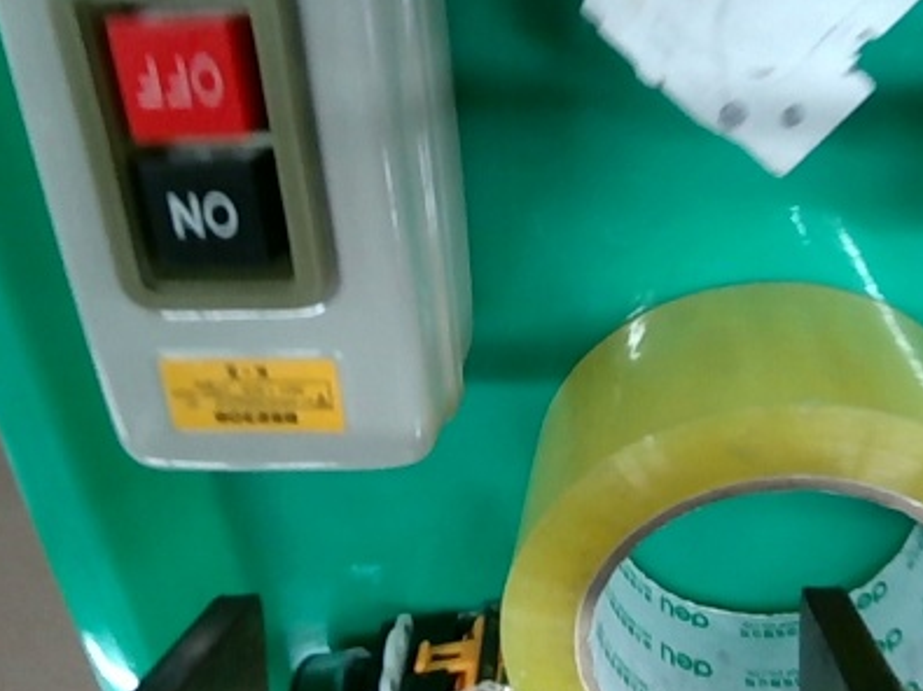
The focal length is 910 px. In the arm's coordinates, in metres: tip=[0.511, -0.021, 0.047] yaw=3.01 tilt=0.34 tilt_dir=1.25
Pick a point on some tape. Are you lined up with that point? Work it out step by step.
Tape: pixel (760, 386)
Spot straight below the gripper: (540, 589)
Gap right in the picture ~ 0.040 m
Gap up in the picture ~ 0.039 m
Picture right, in the arm's axes = (cos(yaw), sin(yaw)) = (cos(3.01), sin(3.01)) = (-0.991, 0.131)
Picture up, in the arm's axes = (-sin(yaw), cos(yaw)) = (-0.131, -0.991)
Move = gap right * picture right + gap up * picture up = 0.040 * (-0.991, 0.131) + 0.039 * (-0.131, -0.991) = (-0.045, -0.033) m
New position = tip + move = (0.511, -0.021) + (-0.045, -0.033) = (0.466, -0.054) m
Distance to move = sqrt((-0.045)**2 + (-0.033)**2) = 0.056 m
Lined up (within 0.02 m)? 0.056 >= 0.02, so no
